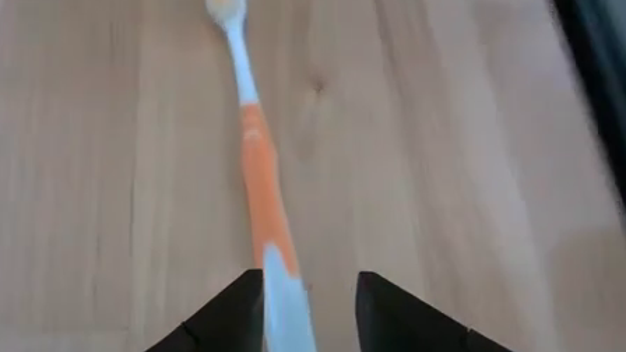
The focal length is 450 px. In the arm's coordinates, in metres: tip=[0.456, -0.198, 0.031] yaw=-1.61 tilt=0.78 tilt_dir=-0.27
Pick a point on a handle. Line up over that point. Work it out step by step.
Handle: pixel (284, 320)
Spot straight below the gripper: (282, 310)
Gap right in the picture ~ 0.000 m
Gap up in the picture ~ -0.002 m
Picture right, in the arm's axes = (cos(yaw), sin(yaw)) = (cos(-1.61), sin(-1.61)) = (-0.039, -0.999)
Picture up, in the arm's axes = (-sin(yaw), cos(yaw)) = (0.999, -0.039)
Move = gap right * picture right + gap up * picture up = 0.000 * (-0.039, -0.999) + (-0.002) * (0.999, -0.039) = (-0.002, 0.000) m
New position = tip + move = (0.456, -0.198) + (-0.002, 0.000) = (0.454, -0.198) m
Length of the move = sqrt((-0.002)**2 + 0.000**2) = 0.002 m
Lined up already (within 0.02 m)? 0.002 < 0.02, so yes
